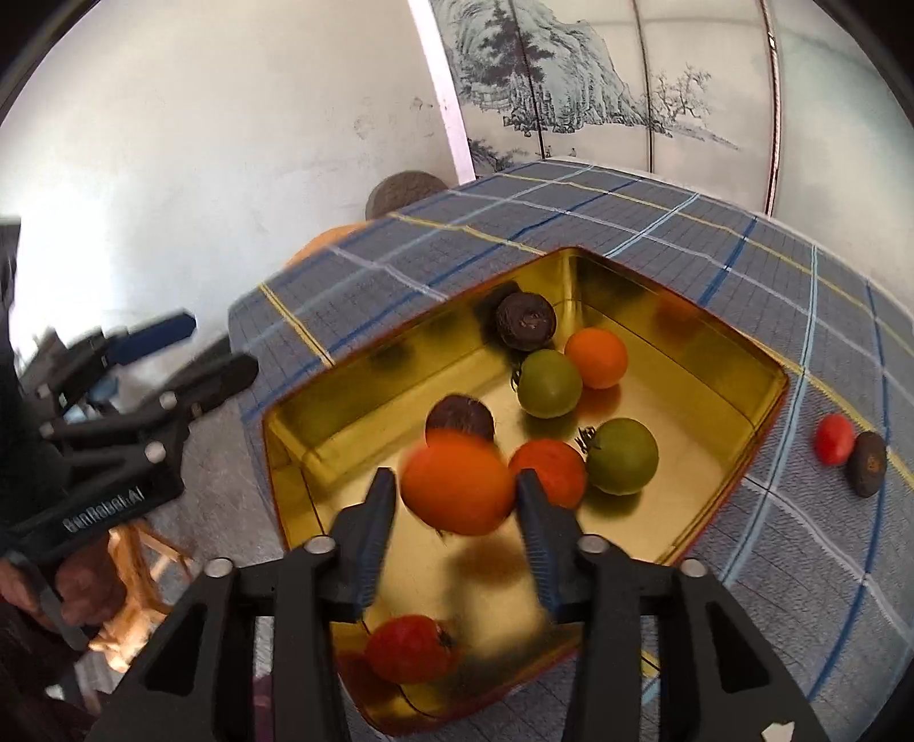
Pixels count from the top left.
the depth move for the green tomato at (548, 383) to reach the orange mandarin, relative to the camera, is closer
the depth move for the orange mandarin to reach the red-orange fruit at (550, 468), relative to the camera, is farther
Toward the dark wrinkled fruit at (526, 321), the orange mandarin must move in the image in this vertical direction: up.
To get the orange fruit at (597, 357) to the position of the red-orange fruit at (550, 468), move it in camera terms 3.7 cm to the left, 5.1 cm down and 3.9 cm back.
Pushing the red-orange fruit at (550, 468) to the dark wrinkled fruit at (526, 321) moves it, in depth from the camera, farther
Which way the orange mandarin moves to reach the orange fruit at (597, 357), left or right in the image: right.
